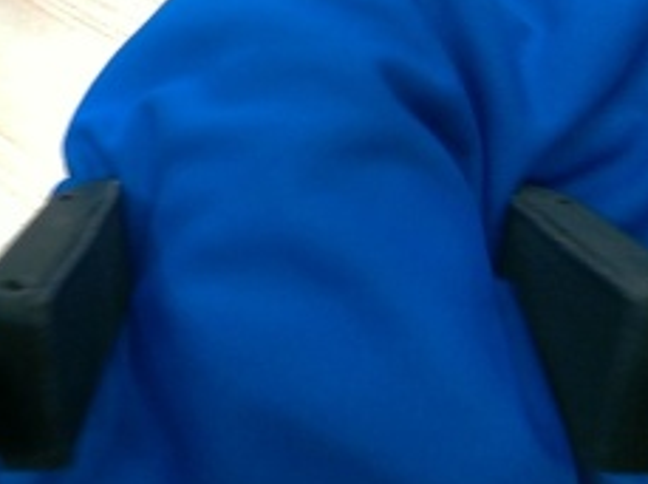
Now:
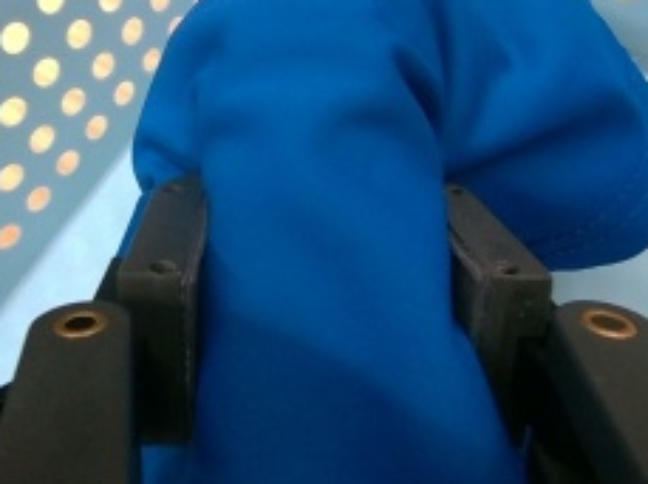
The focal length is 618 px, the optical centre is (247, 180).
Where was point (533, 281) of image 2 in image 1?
on the gripper
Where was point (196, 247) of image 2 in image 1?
on the gripper
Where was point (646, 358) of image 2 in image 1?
on the gripper
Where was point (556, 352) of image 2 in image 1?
on the gripper
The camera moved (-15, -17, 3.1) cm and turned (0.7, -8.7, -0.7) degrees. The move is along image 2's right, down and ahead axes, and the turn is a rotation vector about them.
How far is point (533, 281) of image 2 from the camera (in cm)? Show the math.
In image 1: it moves with the camera, so can't triangulate
Estimated depth ≈ 7.0 cm
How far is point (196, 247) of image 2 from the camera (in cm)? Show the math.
In image 1: it moves with the camera, so can't triangulate
Estimated depth ≈ 7.5 cm
